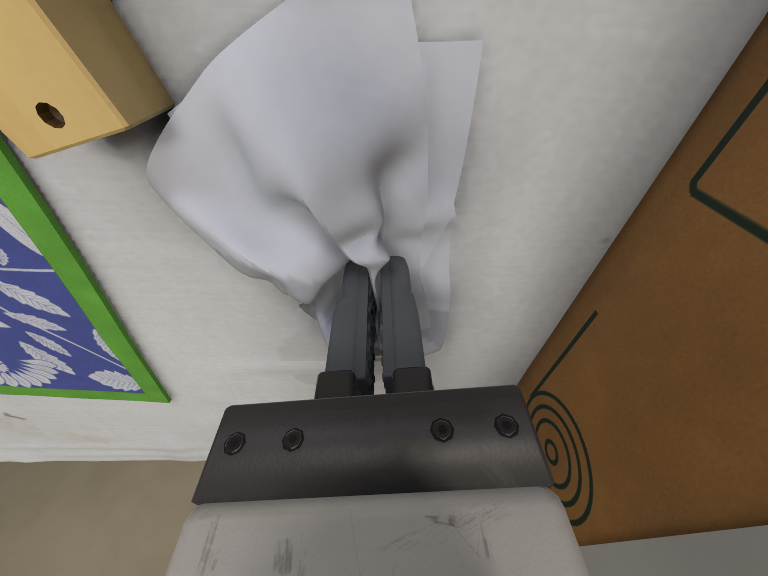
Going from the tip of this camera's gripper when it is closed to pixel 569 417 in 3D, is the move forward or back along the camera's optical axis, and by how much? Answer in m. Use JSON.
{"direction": "forward", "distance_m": 0.020}

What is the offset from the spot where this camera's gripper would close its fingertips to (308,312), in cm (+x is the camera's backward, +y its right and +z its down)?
(-1.0, -3.3, 1.8)

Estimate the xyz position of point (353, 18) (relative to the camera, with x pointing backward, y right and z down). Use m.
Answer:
(-0.075, -0.008, -0.068)

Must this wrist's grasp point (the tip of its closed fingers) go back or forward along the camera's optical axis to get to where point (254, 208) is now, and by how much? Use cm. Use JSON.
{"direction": "back", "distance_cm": 2.9}

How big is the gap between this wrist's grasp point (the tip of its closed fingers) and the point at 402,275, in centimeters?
1.9

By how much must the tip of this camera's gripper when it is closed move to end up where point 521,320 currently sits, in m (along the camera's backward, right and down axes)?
(-0.029, 0.076, 0.024)

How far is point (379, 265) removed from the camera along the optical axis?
0.106m

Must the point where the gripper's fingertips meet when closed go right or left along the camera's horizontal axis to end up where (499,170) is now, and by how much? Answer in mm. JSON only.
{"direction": "right", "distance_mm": 43}

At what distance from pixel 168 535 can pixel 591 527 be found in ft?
7.345

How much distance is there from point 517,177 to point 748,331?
0.075 metres

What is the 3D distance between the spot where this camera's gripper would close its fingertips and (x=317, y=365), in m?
0.085

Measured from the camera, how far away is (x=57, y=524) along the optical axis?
5.229 feet

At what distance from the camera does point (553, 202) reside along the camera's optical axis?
113mm

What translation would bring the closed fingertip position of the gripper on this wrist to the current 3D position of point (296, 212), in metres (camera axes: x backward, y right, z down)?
(0.028, -0.027, -0.019)

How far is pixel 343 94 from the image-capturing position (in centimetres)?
8.0

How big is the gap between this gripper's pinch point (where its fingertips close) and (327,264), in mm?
28

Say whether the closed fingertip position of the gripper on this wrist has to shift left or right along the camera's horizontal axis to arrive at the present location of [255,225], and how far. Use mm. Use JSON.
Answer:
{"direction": "left", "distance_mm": 41}

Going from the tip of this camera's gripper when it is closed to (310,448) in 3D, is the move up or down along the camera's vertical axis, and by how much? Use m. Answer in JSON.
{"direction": "down", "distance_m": 0.040}

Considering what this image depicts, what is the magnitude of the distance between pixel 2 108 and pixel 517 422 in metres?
0.132

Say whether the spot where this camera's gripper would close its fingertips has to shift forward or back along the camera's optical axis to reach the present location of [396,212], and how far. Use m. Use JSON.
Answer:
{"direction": "back", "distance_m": 0.025}
